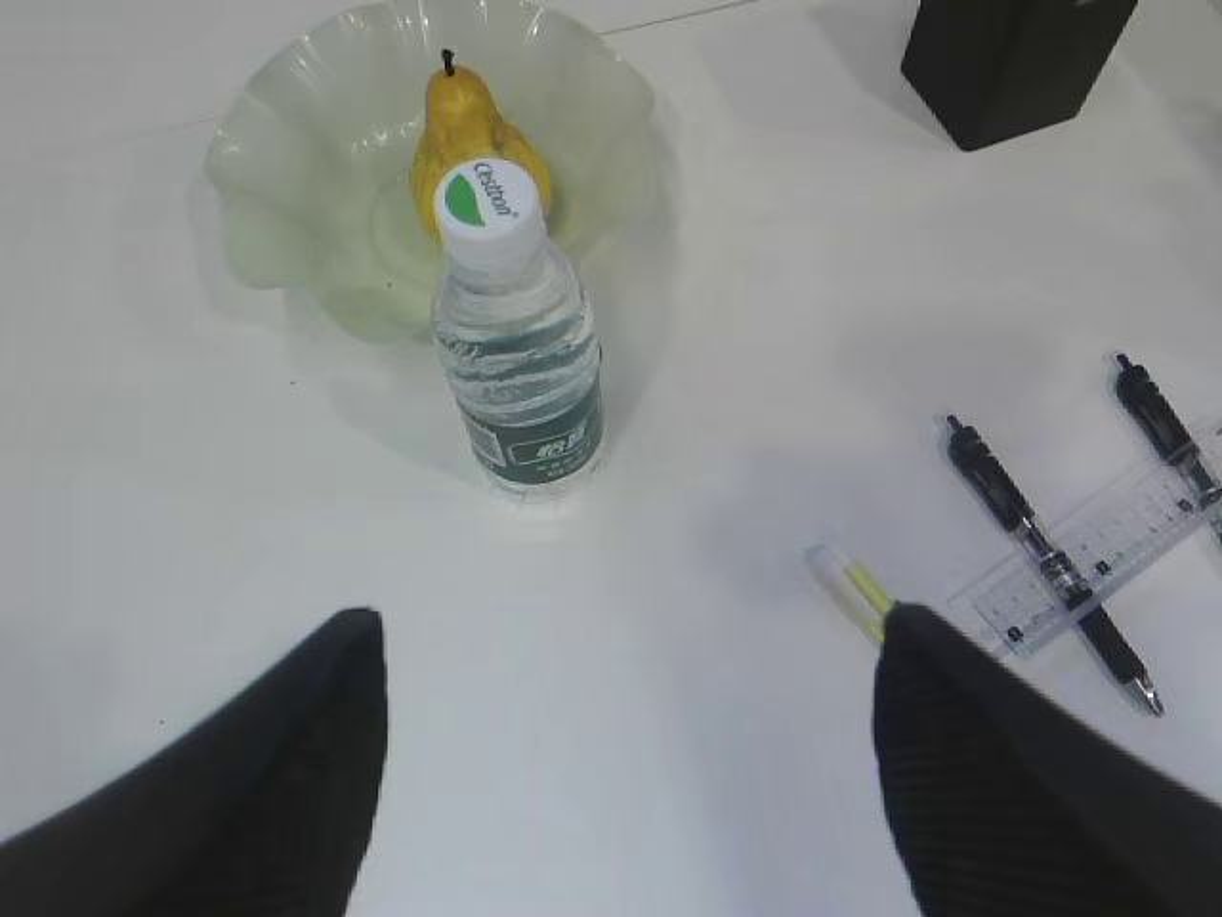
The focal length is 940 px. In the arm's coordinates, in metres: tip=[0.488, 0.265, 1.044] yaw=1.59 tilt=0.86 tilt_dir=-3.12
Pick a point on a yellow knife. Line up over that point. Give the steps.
Yellow knife: pixel (850, 583)
Where the gripper would land: (618, 847)
Error right in the image ~ 0.098 m
Error up in the image ~ 0.101 m
Image right, in the arm's axes = (cos(yaw), sin(yaw)) = (cos(1.59), sin(1.59)) = (-0.019, 1.000)
Image up, in the arm's axes = (-sin(yaw), cos(yaw)) = (-1.000, -0.019)
Move = error right * image right + error up * image up = 0.098 * (-0.019, 1.000) + 0.101 * (-1.000, -0.019) = (-0.103, 0.096) m
New position = tip + move = (0.488, 0.265) + (-0.103, 0.096) = (0.385, 0.361) m
Length of the move = sqrt((-0.103)**2 + 0.096**2) = 0.141 m
Lined up before moving (within 0.02 m)? 0.141 >= 0.02, so no
